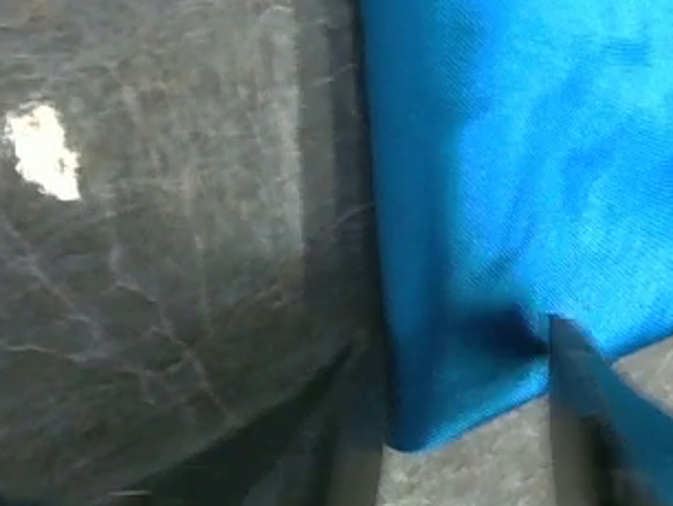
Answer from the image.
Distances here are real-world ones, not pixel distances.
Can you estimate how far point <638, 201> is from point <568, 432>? 0.077 m.
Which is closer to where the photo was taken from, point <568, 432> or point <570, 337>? Point <568, 432>.
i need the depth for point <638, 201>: 0.168 m.
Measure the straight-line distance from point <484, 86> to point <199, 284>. 0.056 m.
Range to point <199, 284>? 0.133 m.
